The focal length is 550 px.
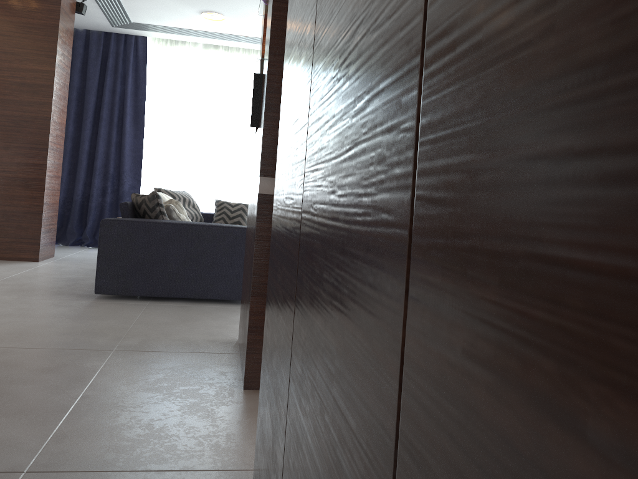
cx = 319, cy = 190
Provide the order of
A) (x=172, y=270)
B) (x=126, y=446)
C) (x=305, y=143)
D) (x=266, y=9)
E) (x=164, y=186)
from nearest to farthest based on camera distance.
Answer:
(x=305, y=143) < (x=126, y=446) < (x=266, y=9) < (x=172, y=270) < (x=164, y=186)

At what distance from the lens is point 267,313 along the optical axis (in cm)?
127

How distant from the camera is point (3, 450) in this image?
139 centimetres

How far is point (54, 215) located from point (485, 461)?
5.62 meters

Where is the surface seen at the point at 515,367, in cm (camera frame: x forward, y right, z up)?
(22, 8, -7)

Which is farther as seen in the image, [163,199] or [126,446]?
[163,199]

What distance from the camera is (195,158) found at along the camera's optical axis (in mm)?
6773

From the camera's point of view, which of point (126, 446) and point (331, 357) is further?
point (126, 446)

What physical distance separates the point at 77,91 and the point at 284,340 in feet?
21.0

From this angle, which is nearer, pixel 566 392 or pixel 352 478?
pixel 566 392

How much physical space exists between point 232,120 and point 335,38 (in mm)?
6294

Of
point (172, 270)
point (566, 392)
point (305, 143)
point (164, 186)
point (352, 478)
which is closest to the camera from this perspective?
point (566, 392)

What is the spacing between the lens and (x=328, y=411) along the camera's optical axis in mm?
545

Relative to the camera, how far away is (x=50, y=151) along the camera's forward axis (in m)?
4.97

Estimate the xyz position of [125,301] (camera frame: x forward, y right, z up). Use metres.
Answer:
(3.39, -1.19, -0.68)

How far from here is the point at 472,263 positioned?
260mm

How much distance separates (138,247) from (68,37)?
2.83 m

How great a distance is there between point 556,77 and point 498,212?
0.06m

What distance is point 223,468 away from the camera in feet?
4.51

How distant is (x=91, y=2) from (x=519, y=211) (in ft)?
20.1

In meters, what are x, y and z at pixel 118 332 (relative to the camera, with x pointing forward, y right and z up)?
(2.63, -0.96, -0.68)

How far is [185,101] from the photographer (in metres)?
6.75

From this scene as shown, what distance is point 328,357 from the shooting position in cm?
57
